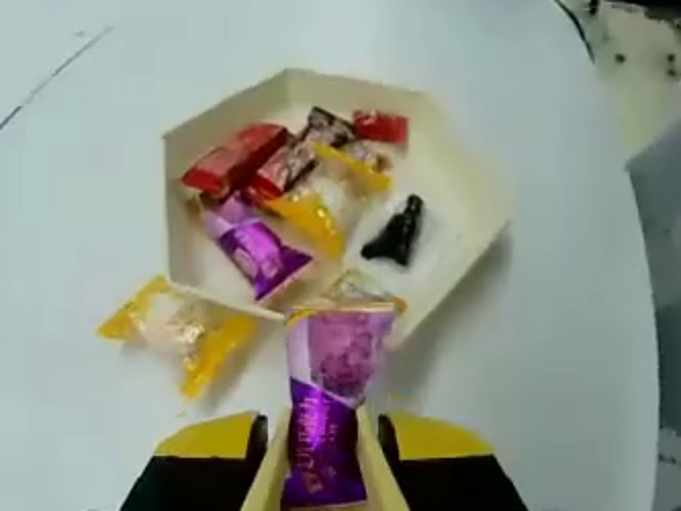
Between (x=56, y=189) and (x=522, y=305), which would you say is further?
(x=56, y=189)

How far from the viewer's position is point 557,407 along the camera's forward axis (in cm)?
21.4

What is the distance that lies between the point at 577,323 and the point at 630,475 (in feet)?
0.346

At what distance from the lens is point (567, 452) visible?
199mm

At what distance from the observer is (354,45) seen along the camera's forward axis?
1.299 feet

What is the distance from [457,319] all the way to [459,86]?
0.235m

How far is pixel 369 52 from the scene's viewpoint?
391mm

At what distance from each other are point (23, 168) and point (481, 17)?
534 mm

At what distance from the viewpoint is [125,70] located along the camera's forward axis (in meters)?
0.357

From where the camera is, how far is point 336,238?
0.244 m

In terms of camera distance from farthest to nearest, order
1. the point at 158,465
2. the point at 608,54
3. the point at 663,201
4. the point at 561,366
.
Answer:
the point at 608,54 → the point at 663,201 → the point at 561,366 → the point at 158,465

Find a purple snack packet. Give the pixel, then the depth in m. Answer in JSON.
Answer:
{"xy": [338, 354], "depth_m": 0.141}

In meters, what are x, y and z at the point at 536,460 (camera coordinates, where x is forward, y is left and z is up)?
(0.197, -0.106, -0.111)

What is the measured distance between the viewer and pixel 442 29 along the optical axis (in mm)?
434

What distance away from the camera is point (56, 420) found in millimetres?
186

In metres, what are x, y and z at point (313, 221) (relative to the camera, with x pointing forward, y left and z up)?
(0.239, 0.015, 0.019)

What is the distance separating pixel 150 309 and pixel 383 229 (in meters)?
0.140

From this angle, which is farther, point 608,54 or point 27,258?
point 608,54

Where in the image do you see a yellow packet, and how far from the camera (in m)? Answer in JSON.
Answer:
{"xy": [176, 330], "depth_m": 0.203}

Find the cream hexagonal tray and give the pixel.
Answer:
[473, 244]
